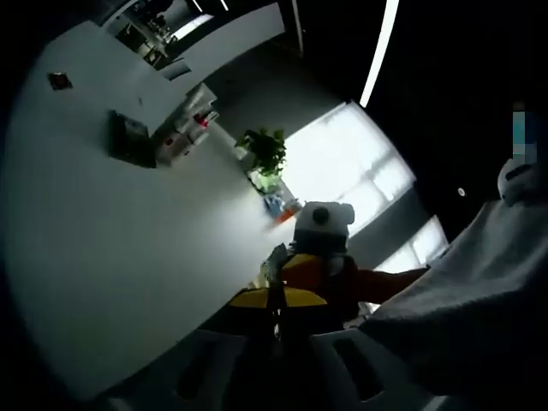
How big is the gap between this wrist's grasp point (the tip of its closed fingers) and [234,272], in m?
0.26

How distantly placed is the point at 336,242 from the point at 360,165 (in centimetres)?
262.5

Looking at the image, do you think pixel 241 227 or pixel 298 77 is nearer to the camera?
pixel 241 227

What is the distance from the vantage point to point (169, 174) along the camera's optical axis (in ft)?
1.15

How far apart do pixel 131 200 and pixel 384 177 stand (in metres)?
2.89

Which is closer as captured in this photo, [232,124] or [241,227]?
[241,227]

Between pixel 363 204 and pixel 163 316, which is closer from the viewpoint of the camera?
pixel 163 316

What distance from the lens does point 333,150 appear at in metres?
2.58

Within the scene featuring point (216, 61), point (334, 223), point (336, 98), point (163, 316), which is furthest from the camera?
point (336, 98)

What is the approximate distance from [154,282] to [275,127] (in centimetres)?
282.2

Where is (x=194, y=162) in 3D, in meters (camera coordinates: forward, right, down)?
(0.521, -0.261, -0.136)

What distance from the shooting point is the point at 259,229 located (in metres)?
0.69

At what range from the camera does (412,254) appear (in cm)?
223.6

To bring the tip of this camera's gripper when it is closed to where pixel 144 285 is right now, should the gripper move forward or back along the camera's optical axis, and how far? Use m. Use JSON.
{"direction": "forward", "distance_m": 0.031}

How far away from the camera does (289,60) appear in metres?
2.59

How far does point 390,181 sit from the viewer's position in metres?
2.38

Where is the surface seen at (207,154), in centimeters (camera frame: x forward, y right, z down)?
(69.0, -28.8, -21.0)

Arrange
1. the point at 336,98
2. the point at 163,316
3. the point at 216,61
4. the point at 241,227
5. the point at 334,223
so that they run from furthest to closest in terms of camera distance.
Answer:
the point at 336,98
the point at 216,61
the point at 241,227
the point at 334,223
the point at 163,316

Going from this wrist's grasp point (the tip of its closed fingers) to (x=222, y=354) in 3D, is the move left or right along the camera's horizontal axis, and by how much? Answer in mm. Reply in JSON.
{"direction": "left", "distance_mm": 17}

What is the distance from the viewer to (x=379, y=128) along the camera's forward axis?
2.44 metres

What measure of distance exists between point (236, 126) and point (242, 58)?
5.099 feet

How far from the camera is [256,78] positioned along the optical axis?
104.18 inches

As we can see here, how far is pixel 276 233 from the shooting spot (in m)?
0.90

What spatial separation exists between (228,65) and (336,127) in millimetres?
2345

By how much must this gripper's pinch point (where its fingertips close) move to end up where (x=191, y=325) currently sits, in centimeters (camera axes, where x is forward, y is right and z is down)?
(5.1, -10.8, 10.3)

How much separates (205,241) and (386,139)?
3.05 m

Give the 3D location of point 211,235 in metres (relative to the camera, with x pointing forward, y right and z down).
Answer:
(0.370, -0.141, 0.063)
